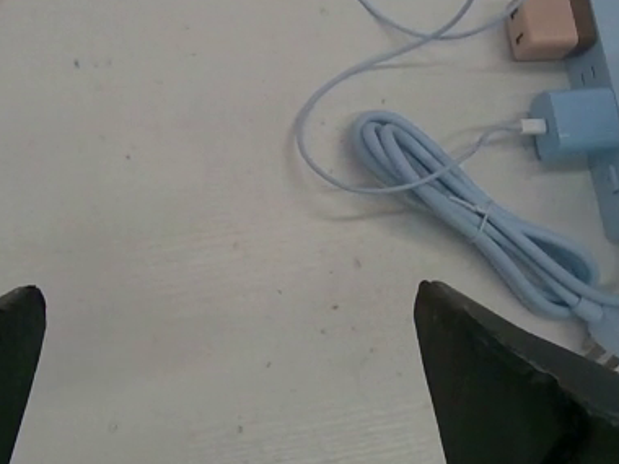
1. Can you tell how far the spot at column 466, row 435 is from the camera?
11.9 cm
2. Can you tell how far the spot at column 4, row 91 is from the camera?
33.6 cm
3. Can you tell how far the spot at column 424, row 61 is from the camera?
41.4 cm
4. Can you tell how far the spot at column 544, row 56 is from the camera?
42.2 cm
5. Can you tell how far the spot at column 241, row 347 is from the camera?
34.7 cm
6. Can you tell how far the spot at column 561, row 401 is from the camera?
8.4 cm
